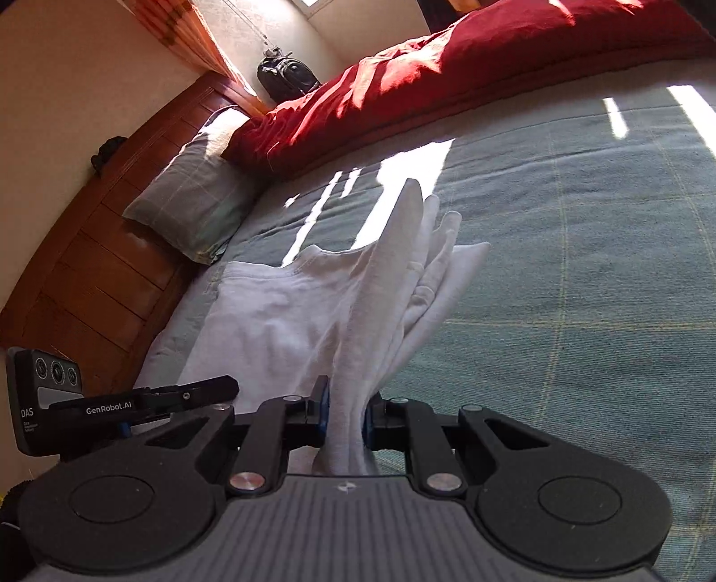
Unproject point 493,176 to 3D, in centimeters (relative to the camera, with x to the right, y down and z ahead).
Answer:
(20.2, -18.2, 40.7)

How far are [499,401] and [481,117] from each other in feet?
1.75

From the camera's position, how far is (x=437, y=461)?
0.205ft

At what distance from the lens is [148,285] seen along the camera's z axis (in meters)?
1.01

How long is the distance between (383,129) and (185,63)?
1207mm

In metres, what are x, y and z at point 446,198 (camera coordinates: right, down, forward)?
(0.141, -0.155, 0.445)

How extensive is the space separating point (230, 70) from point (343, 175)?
3.683 feet

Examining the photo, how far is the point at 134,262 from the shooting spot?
0.98 metres

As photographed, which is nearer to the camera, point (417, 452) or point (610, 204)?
point (417, 452)

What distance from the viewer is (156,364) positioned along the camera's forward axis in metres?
0.84

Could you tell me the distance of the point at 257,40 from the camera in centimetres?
148.3

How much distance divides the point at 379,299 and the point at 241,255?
0.81m

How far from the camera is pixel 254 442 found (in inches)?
2.65

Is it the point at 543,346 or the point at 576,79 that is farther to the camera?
the point at 576,79

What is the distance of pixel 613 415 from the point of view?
6.76 inches

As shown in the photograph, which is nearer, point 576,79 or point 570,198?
point 570,198

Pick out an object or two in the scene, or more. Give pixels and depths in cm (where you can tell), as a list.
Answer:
- white garment (287,323)
- pillow (197,197): 101.1 cm

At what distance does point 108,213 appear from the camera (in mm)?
917
